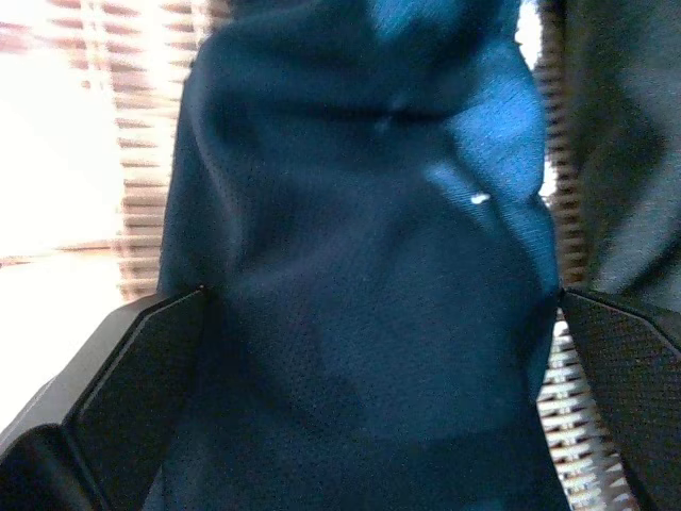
distance camera the point at (346, 292)
=> 106 millimeters.
What's the as-the-crow-flies distance from the point at (256, 295) to the point at (612, 64)?
=> 120 millimeters.
Work out how far the point at (188, 479) is from the camera's viewpoint.
=> 101 millimeters.
